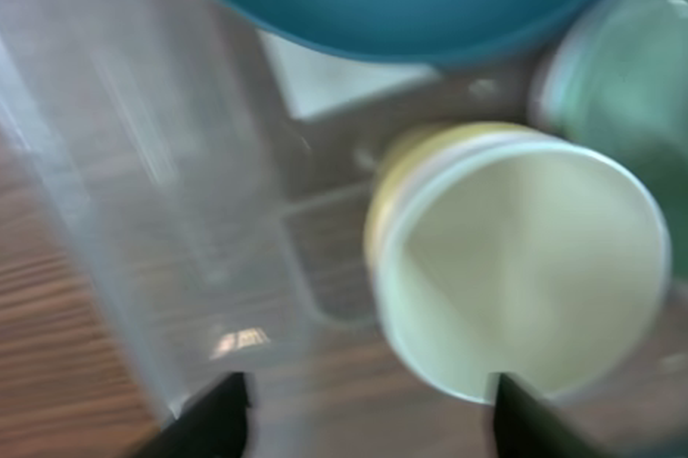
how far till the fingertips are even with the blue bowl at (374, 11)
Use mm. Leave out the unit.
149
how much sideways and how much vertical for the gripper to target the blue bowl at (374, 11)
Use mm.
1 to the right / 66 up
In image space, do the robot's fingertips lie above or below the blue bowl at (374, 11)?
below
